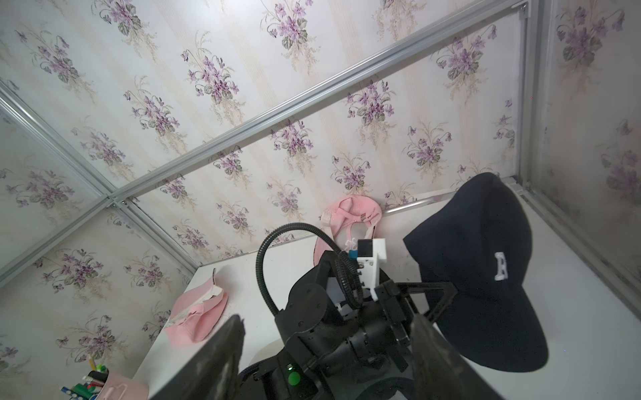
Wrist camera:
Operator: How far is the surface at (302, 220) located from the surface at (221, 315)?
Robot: The surface at (302, 220) and the surface at (221, 315) are 37 cm apart.
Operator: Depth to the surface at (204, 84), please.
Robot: The camera sees the surface at (204, 84) at a depth of 58 cm.
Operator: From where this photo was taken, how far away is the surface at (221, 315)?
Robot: In this image, the depth of the surface at (221, 315) is roughly 67 cm.
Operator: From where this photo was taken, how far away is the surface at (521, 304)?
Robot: From where the picture was taken, the surface at (521, 304) is about 34 cm away.
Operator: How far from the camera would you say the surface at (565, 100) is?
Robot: The surface at (565, 100) appears at a camera distance of 44 cm.
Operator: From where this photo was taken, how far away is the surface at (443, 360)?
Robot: From the lens, the surface at (443, 360) is about 7 cm away.
